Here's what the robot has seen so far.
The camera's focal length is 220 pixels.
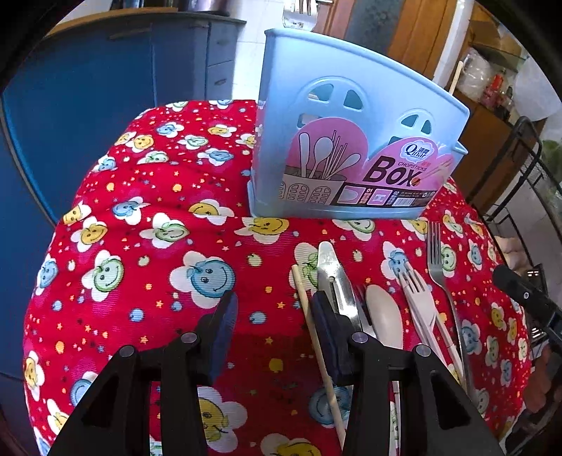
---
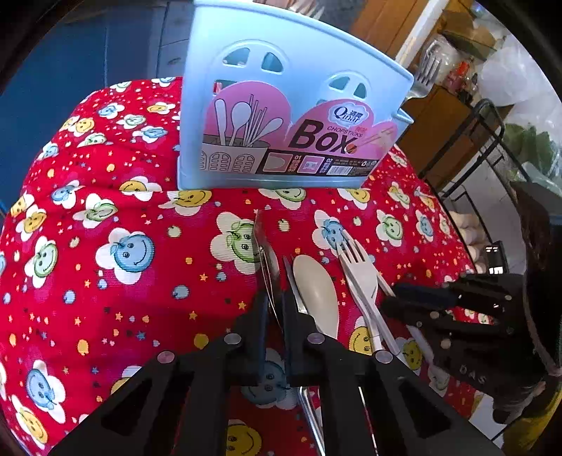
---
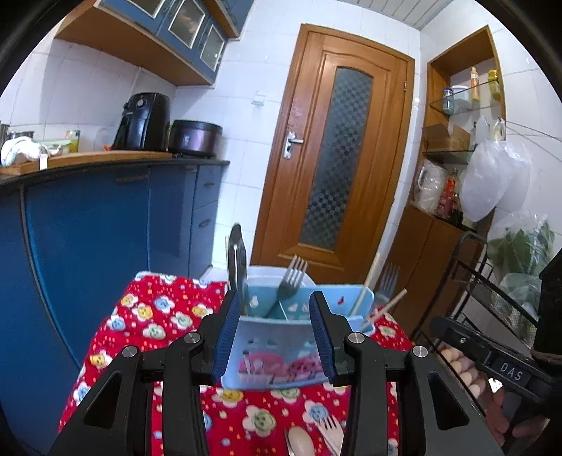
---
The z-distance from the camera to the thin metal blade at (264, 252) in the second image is 133 mm.
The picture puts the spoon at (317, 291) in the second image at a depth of 130 mm.
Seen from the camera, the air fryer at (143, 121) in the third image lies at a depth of 674 mm.
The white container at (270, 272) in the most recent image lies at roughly 403 mm from the camera.
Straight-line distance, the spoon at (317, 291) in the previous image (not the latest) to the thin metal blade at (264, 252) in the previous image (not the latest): 40 mm.
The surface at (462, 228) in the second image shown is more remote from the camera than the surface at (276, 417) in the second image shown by 271 mm.
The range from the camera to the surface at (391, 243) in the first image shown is 164 mm.
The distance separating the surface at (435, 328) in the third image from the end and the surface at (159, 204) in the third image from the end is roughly 256 mm.
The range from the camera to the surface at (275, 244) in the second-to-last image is 144 mm.
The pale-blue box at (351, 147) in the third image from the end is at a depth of 117 mm.
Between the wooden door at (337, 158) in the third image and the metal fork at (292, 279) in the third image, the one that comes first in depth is the metal fork.
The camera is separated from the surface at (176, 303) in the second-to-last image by 109 mm.
